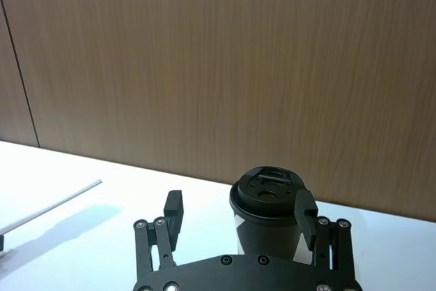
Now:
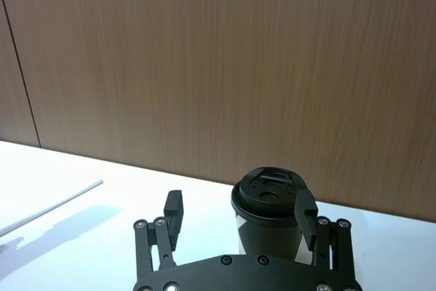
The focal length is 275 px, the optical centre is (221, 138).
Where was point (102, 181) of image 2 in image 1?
[100, 180]
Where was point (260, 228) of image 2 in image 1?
[259, 227]
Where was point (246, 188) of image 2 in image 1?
[244, 188]
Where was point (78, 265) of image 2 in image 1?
[77, 265]
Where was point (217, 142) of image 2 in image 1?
[216, 142]
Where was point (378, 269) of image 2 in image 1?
[376, 268]
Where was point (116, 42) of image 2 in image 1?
[115, 43]
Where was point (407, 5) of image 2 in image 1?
[404, 5]
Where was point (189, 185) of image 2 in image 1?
[188, 185]
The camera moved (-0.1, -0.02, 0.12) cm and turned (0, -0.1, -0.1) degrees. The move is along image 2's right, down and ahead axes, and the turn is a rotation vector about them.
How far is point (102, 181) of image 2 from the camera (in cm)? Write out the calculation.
In image 1: (100, 180)
Lens distortion: small
With the camera's turn undone = (100, 180) rotated by (0, 0.1, 0.1) degrees = (100, 180)
Parallax in x = 100 - 102 = -2 px, too small to triangulate
Depth ≈ 50.3 cm
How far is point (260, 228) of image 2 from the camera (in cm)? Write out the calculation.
In image 1: (259, 227)
Lens distortion: small
With the camera's turn undone = (259, 227) rotated by (0, 0.1, 0.1) degrees = (259, 227)
Parallax in x = 259 - 260 = -1 px, too small to triangulate
Depth ≈ 27.0 cm
